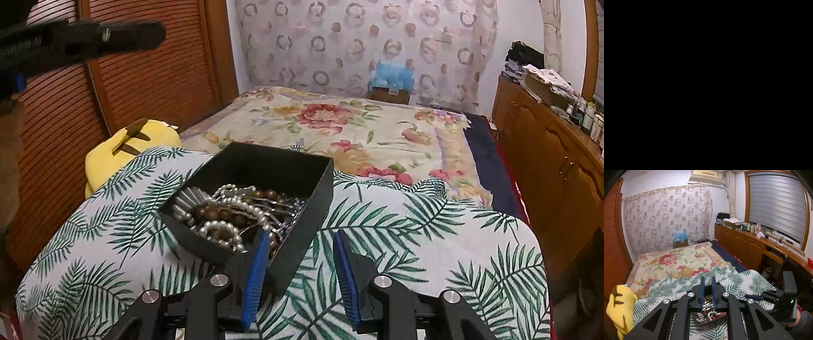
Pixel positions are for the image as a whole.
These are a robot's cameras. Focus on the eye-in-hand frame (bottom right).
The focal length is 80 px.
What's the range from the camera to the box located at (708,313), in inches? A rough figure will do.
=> Roughly 8in from the viewpoint.
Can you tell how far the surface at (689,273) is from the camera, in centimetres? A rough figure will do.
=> The surface at (689,273) sits about 79cm away.
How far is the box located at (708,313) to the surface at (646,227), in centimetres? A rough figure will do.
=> roughly 204cm
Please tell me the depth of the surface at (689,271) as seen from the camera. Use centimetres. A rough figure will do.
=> Roughly 82cm.
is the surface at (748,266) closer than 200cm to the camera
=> yes
